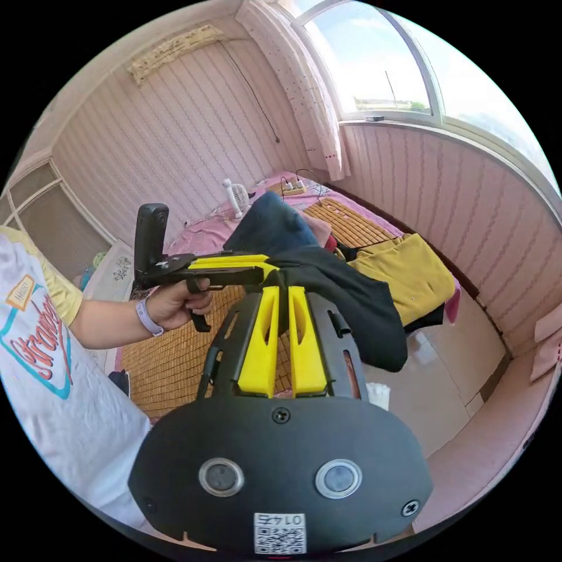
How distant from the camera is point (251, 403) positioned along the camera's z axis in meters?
0.047

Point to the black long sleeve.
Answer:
(351, 298)

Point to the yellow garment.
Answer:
(404, 271)
